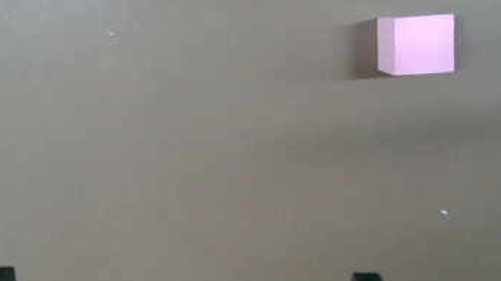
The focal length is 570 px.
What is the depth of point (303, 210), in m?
0.661
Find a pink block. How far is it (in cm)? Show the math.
Position in the image: (415, 44)
Endpoints: (378, 46), (452, 44)
Size in the image = sqrt((452 - 378)^2 + (46 - 44)^2) = 74 px
Real size: about 7.6 cm
Distance = focal length * real size / size in the image = 570 * 7.6 / 74 = 58.5 cm
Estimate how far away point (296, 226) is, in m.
0.664
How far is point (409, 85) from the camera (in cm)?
64.5
